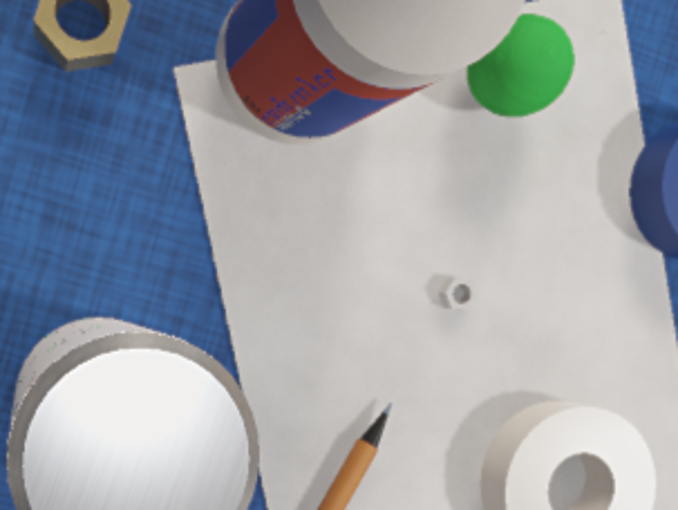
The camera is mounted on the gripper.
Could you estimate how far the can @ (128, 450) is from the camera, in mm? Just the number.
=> 191
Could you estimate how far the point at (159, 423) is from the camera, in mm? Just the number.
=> 195
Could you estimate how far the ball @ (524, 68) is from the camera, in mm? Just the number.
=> 336
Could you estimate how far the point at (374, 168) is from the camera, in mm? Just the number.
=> 352
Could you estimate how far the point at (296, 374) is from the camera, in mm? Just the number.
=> 335
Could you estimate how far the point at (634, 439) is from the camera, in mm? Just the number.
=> 370
